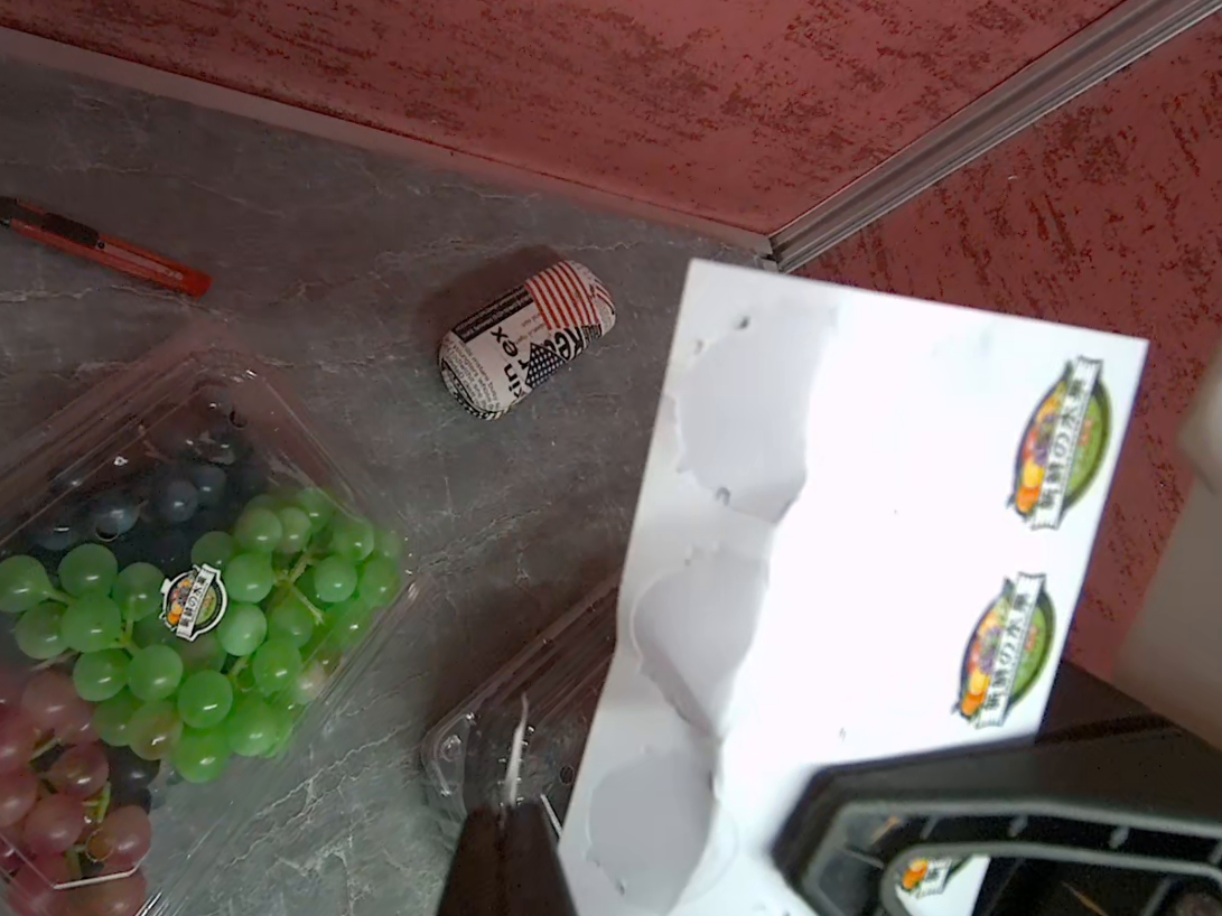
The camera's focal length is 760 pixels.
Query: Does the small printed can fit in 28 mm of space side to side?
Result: No.
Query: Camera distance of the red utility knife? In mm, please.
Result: Roughly 377 mm.
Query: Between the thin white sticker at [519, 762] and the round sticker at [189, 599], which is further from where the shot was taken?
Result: The thin white sticker.
